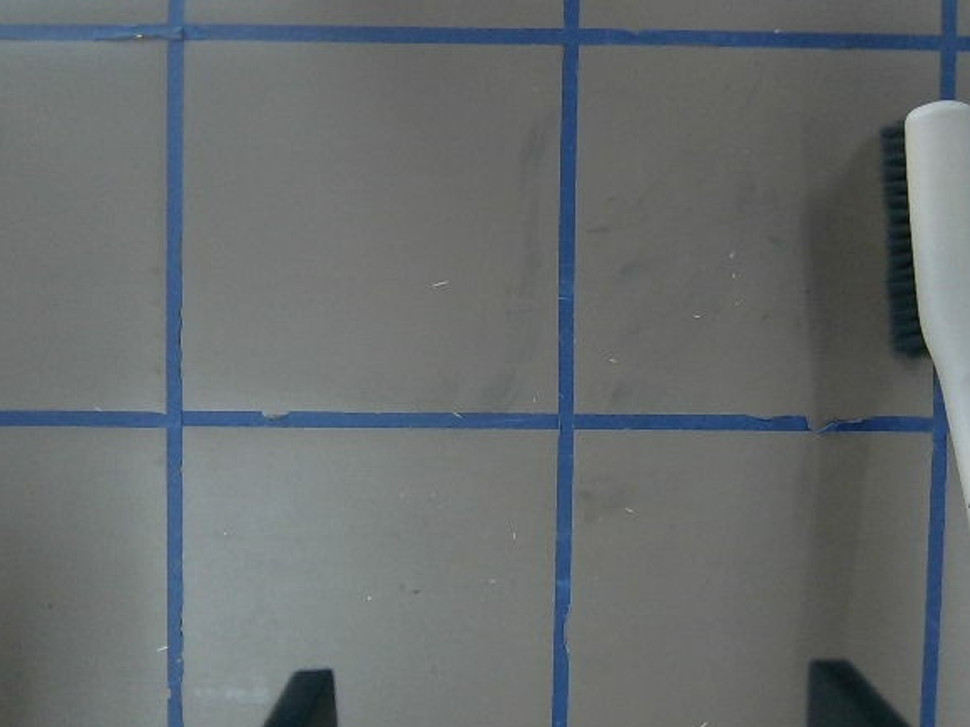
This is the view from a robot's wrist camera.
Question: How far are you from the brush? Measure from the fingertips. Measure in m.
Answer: Approx. 0.378 meters.

